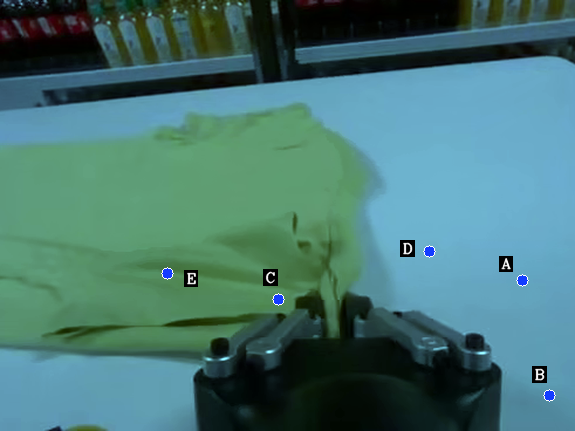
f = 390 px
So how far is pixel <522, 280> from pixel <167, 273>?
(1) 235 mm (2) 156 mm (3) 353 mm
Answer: (1)
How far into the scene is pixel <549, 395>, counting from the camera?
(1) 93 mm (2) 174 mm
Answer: (2)
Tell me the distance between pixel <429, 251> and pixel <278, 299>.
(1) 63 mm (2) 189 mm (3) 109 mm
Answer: (3)
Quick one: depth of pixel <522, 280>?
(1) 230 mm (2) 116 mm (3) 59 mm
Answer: (1)
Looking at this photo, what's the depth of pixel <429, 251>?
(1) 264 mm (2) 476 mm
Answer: (1)
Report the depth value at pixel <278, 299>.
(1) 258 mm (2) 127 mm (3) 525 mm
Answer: (1)
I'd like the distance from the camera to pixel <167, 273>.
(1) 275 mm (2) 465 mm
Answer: (1)
